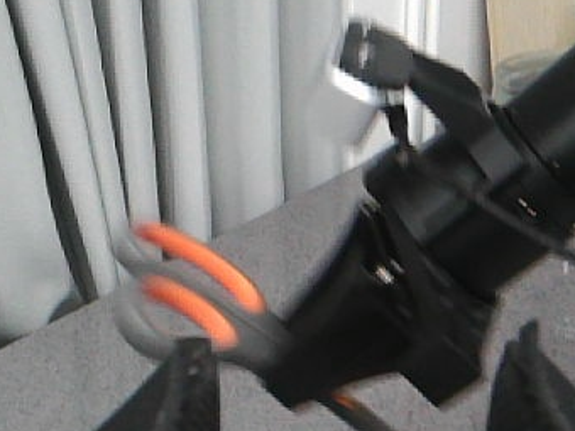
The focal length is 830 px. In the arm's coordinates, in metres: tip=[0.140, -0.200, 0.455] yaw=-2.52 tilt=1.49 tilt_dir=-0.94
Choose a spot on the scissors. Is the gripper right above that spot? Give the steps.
Scissors: pixel (247, 333)
Going straight down, the gripper lands: below the picture
Error right in the picture ≈ -0.041 m
Error up in the picture ≈ 0.160 m
Picture right, in the arm's axes = (cos(yaw), sin(yaw)) = (cos(-2.52), sin(-2.52)) = (-0.813, -0.582)
Picture up, in the arm's axes = (-sin(yaw), cos(yaw)) = (0.582, -0.813)
Move = error right * picture right + error up * picture up = -0.041 * (-0.813, -0.582) + 0.160 * (0.582, -0.813) = (0.126, -0.106) m
Target = tip + move = (0.140, -0.200) + (0.126, -0.106) = (0.266, -0.306) m
Length of the move = sqrt(0.126^2 + (-0.106)^2) = 0.165 m
Lined up (within 0.02 m)? 0.165 >= 0.02, so no
